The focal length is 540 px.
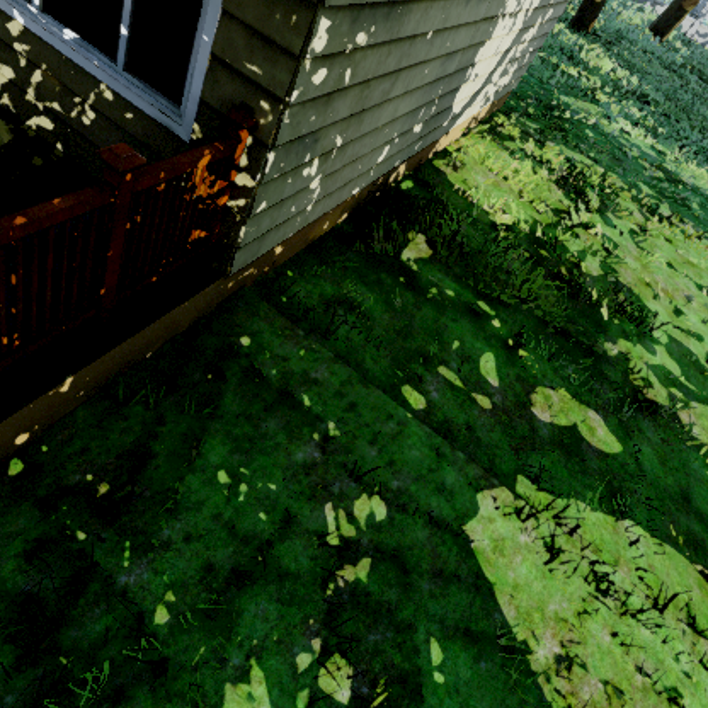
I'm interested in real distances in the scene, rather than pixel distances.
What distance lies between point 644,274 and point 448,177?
2.78 metres

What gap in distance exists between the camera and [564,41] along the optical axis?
15783 millimetres

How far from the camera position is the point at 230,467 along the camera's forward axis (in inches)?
123

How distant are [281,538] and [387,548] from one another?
1.89 ft

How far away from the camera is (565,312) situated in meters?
5.40

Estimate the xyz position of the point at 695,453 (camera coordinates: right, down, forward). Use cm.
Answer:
(293, 81, 504)

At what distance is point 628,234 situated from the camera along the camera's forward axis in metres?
7.79

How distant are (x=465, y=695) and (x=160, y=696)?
1462 millimetres

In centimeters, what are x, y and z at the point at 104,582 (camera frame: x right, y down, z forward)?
(-114, 102, 255)

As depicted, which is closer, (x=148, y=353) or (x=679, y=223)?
(x=148, y=353)

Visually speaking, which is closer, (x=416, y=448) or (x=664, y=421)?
(x=416, y=448)

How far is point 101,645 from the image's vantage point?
2.41 m

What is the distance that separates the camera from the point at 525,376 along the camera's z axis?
4.76m

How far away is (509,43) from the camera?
639cm

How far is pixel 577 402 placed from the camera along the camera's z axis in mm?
4826

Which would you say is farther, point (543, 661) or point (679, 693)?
point (679, 693)

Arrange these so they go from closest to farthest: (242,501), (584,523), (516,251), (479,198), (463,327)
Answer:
(242,501)
(584,523)
(463,327)
(516,251)
(479,198)

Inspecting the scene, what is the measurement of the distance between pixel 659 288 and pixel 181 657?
6518 millimetres

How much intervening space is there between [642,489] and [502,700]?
2183 mm

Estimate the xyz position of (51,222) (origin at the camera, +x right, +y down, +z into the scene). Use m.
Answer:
(-1.19, -0.52, 2.02)

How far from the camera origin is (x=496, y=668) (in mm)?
3080

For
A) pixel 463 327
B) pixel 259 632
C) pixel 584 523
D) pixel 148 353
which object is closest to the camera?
pixel 259 632

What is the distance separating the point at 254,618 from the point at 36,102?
3.54m
